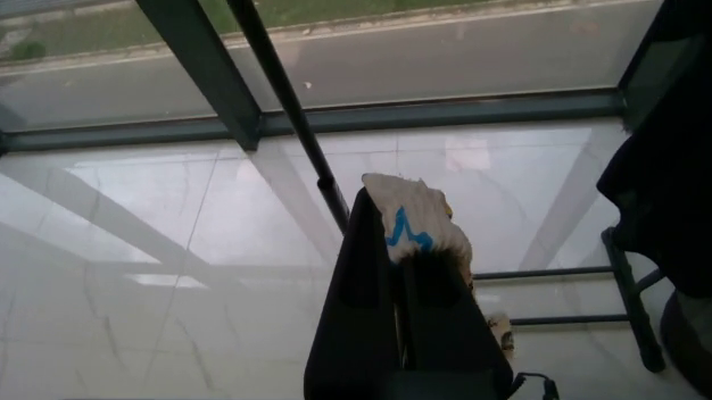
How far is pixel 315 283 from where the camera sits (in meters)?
1.40

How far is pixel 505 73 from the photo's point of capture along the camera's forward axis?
147.5cm

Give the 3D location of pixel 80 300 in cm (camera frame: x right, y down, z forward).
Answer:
(-109.8, 40.2, 145.1)

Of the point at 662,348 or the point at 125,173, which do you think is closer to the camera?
the point at 662,348

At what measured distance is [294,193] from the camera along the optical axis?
157.7 cm

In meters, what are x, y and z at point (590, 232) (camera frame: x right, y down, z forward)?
(0.846, 0.117, 1.335)

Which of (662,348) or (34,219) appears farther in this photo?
(34,219)

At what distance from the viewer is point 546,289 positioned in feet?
4.23

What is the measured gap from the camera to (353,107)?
1673mm

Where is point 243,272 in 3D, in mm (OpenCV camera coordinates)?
(-437, 282, 1441)

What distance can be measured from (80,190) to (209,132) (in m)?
0.67

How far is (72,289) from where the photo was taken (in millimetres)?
1481

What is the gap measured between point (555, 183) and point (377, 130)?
0.77 meters

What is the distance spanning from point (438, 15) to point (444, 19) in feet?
0.09

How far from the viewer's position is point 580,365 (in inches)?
46.18

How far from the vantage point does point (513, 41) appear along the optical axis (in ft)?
4.42

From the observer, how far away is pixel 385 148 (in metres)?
1.65

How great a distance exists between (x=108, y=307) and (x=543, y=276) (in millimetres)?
1633

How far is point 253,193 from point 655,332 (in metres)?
1.53

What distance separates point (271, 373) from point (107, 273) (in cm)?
82.6
